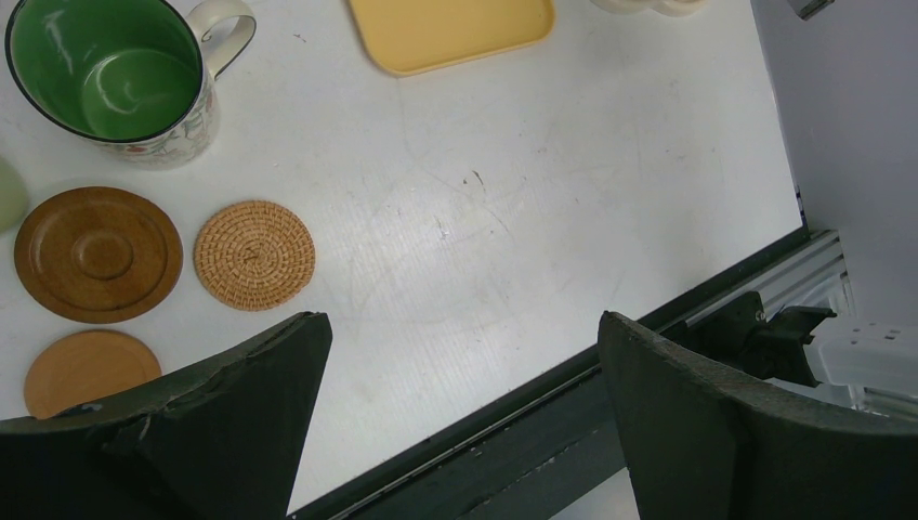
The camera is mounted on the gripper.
sideways move to the green-lined patterned mug at 113,70 (cm; count right as positive) = -28
TCP approach distance the green-lined patterned mug at 113,70 (cm) = 27
